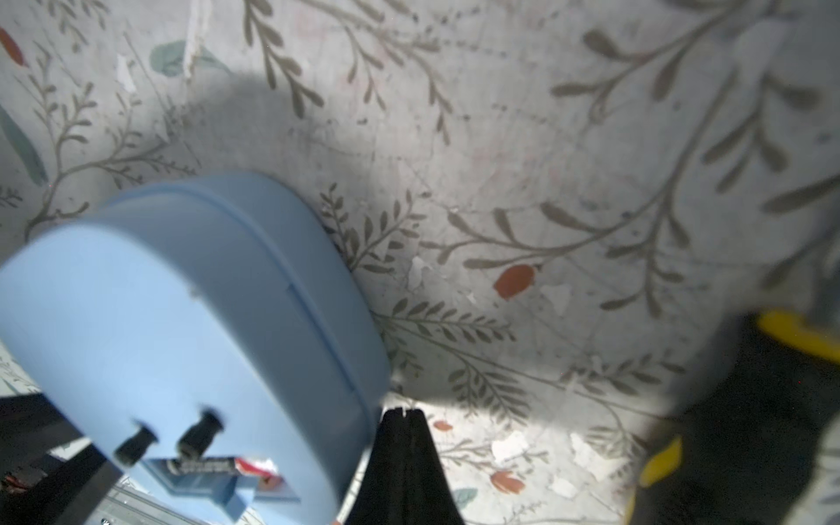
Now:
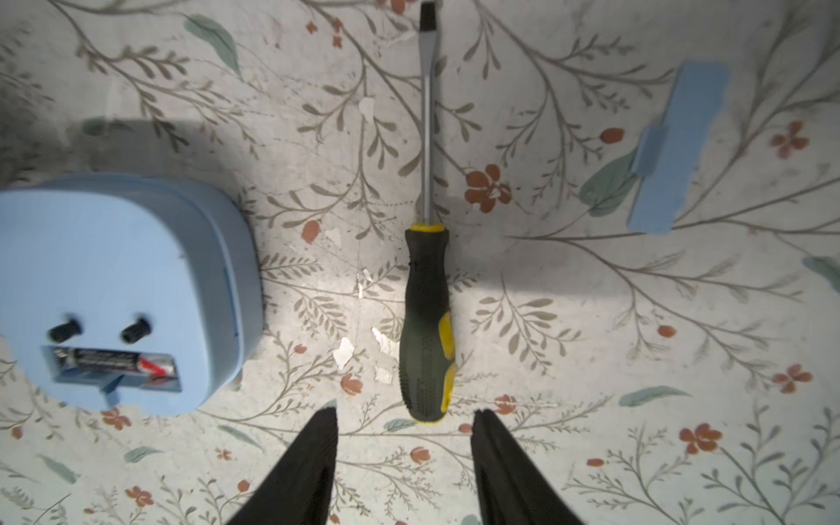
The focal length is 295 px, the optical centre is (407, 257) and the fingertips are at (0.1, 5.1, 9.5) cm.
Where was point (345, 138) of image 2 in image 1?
[662, 118]
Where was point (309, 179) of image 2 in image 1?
[543, 193]
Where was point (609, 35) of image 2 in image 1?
out of view
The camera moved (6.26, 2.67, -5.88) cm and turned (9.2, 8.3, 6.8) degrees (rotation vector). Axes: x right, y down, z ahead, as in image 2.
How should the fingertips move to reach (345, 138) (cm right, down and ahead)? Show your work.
Match in image 1: (662, 118)
Lens distortion: small
Without the rotation = (662, 118) rotated by (-9.2, -8.3, -6.8) degrees = (571, 161)
Shift in x = 571 - 345 = 226 px
Pixels from centre = 571 - 407 = 164 px
Depth = (focal length · move right - pixels from centre · move ahead) / shift = (295 · 6.26 - 164 · (-5.88)) / 226 = (1846.7 - (-964.32)) / 226 = 2811.02 / 226 = 12.4 cm
Right of the camera ≈ -2.6 cm
Down from the camera ≈ -4.7 cm
Offset = (right, down, depth) - fingertips = (-2.6, -4.7, 12.4) - (0.1, 5.1, 9.5) = (-2.7, -9.8, 2.9) cm
Between the fingers? no
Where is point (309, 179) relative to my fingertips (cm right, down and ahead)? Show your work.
Match in image 1: (543, 193)
Lens distortion: small
Without the rotation = (543, 193) rotated by (-9.2, -8.3, -6.8) degrees = (487, 231)
Shift in x = 487 - 309 = 178 px
Pixels from centre = 487 - 407 = 80 px
Depth = (focal length · move right - pixels from centre · move ahead) / shift = (295 · 6.26 - 80 · (-5.88)) / 178 = (1846.7 - (-470.4)) / 178 = 2317.1 / 178 = 13.0 cm
Right of the camera ≈ -4.3 cm
Down from the camera ≈ -3.2 cm
Offset = (right, down, depth) - fingertips = (-4.3, -3.2, 13.0) - (0.1, 5.1, 9.5) = (-4.4, -8.3, 3.5) cm
Between the fingers? no
